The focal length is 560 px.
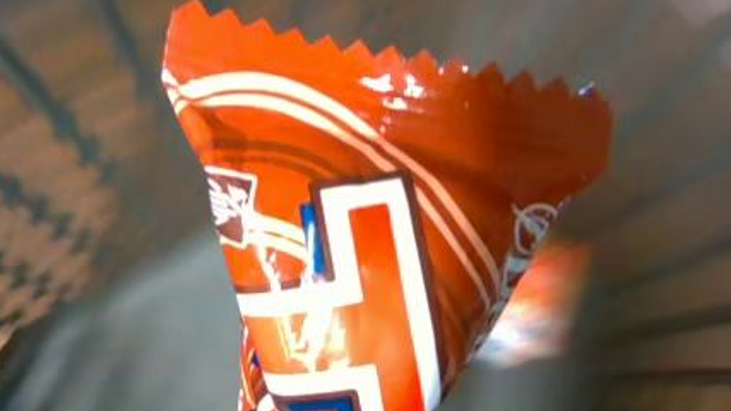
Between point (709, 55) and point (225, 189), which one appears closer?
point (225, 189)

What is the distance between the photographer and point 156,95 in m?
0.236

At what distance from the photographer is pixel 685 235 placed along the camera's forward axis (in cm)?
29.0

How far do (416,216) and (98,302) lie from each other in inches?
12.92

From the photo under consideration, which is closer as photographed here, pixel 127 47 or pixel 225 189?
pixel 225 189

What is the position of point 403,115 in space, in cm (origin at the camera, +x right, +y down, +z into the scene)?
(0.5, -1.2, 7.4)

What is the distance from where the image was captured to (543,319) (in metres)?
0.342

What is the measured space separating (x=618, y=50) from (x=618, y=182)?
7.6 centimetres

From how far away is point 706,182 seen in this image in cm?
26.8

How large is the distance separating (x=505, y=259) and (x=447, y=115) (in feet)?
0.069

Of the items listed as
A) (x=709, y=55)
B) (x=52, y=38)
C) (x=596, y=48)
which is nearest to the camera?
(x=52, y=38)

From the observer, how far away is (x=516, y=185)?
78mm

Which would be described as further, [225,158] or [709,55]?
[709,55]

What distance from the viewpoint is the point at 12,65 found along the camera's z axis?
18.4cm

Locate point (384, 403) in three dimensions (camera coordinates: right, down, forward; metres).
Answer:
(0.002, 0.024, 0.067)

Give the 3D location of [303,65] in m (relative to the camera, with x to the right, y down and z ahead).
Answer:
(-0.008, -0.018, 0.073)

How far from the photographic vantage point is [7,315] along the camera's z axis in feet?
1.011

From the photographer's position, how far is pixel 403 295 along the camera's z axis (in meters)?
0.069

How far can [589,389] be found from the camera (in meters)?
0.331

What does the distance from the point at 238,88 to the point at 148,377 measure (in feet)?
1.012

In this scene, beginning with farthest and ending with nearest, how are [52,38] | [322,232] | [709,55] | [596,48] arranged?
[596,48], [709,55], [52,38], [322,232]

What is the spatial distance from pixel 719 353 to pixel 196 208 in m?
0.294

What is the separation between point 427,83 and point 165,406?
1.026 feet
